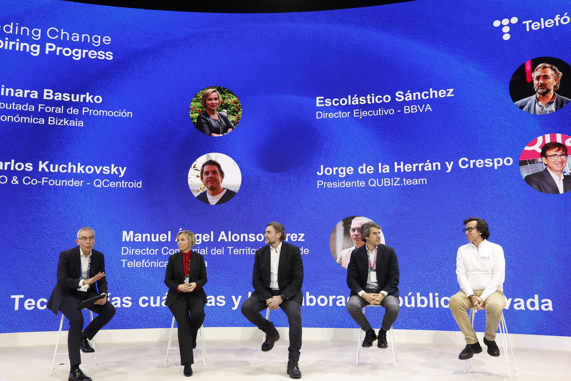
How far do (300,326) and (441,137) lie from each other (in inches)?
107

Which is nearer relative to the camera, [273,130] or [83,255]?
[83,255]

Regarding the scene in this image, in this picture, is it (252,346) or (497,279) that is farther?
(252,346)

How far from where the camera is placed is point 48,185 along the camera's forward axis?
515cm

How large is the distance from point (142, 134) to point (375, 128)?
2.68m

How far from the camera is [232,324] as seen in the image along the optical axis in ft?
18.0

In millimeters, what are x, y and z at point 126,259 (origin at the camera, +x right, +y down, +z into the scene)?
(-1755, 757, 5307)

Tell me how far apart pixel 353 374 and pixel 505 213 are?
248 centimetres

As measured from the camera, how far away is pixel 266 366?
159 inches

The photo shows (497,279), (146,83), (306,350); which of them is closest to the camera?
(497,279)

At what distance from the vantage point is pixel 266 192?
5.66 m

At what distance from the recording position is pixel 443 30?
5.50 m

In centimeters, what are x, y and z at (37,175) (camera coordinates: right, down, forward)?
(-265, -16, 513)

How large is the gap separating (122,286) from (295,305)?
2.22 m

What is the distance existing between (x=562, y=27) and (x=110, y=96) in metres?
4.88

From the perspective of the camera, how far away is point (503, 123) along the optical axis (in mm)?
5135

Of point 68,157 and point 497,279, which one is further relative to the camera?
point 68,157

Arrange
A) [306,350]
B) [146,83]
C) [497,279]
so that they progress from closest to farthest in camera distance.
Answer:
1. [497,279]
2. [306,350]
3. [146,83]

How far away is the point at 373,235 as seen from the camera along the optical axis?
4.48 metres

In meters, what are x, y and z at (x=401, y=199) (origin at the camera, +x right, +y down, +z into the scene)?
(1.28, 0.10, 5.41)

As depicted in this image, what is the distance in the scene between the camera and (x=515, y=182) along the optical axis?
5017 millimetres

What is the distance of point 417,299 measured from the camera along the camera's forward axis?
206 inches

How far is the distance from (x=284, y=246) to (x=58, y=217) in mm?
2569
